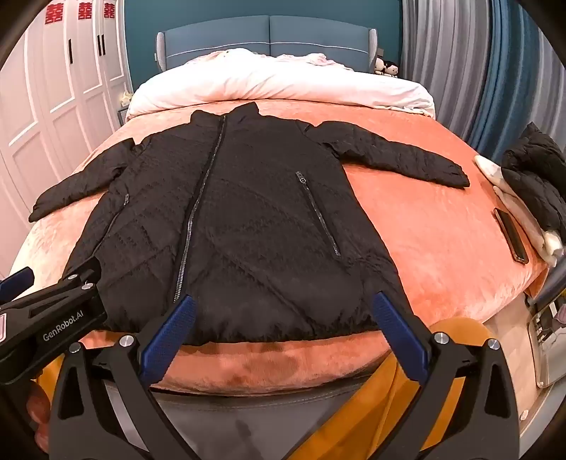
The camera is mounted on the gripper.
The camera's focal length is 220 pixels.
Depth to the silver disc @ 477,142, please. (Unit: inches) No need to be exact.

not in the image

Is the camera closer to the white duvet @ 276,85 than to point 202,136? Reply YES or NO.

NO

